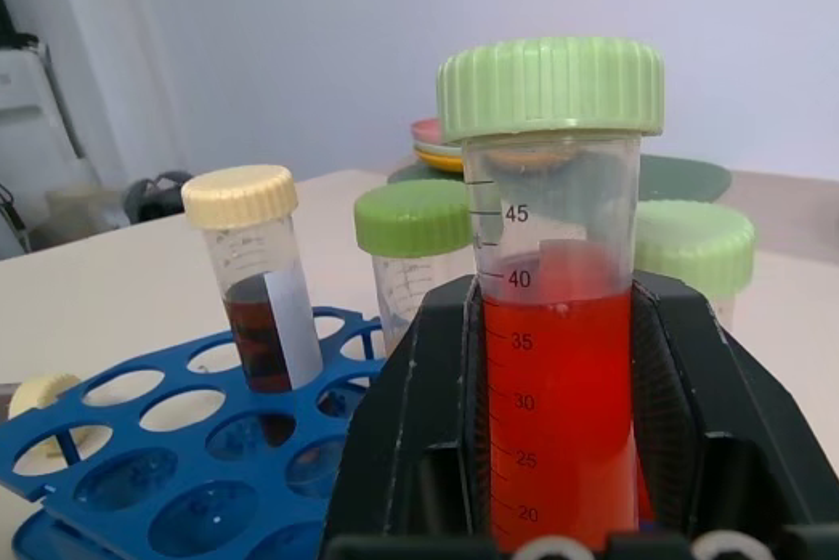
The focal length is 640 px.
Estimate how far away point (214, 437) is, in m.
0.196
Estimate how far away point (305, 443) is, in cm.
18.5
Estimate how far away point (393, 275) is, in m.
0.181
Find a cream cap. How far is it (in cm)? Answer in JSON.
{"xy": [244, 196], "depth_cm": 19.3}
